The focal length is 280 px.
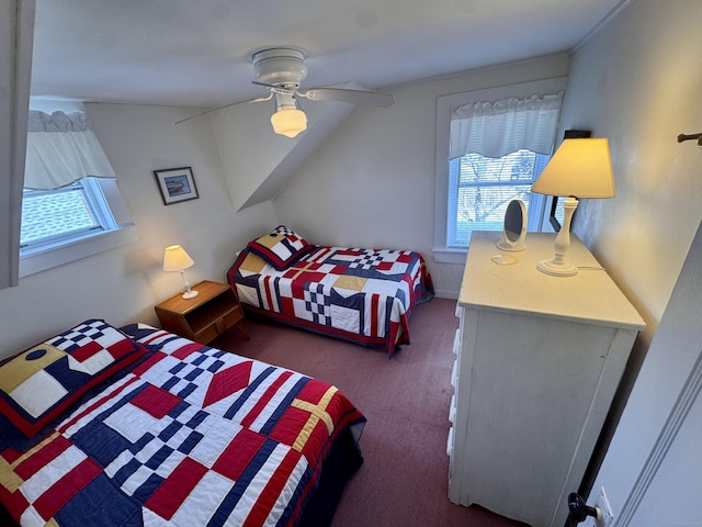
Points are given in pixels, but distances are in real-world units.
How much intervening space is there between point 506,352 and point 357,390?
131 centimetres

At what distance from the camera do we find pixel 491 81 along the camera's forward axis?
7.22 feet

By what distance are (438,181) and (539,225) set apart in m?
0.95

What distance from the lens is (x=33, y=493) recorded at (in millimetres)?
1059

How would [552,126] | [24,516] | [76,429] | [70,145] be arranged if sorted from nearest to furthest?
[24,516] < [76,429] < [70,145] < [552,126]

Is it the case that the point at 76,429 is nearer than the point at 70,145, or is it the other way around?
the point at 76,429

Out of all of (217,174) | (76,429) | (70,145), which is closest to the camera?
(76,429)

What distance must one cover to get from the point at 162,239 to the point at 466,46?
2556mm

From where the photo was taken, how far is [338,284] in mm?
2445

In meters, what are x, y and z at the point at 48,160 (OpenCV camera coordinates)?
(-1.78, -0.60, 1.65)

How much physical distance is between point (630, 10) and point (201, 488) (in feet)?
8.20

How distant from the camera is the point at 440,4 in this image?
0.99 meters

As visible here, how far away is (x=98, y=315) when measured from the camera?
6.54 feet

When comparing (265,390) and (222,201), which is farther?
(222,201)

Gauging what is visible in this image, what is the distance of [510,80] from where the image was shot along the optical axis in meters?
2.16

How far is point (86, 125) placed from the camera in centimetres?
180

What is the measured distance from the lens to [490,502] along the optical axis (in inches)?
50.8

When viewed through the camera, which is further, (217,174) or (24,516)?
(217,174)

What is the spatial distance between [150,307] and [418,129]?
9.06ft

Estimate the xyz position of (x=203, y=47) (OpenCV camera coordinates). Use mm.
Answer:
(-581, -848, 1103)

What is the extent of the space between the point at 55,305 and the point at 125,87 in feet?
4.64

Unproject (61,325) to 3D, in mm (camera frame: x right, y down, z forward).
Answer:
(-1878, 403, 1820)

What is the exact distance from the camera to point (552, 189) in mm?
983
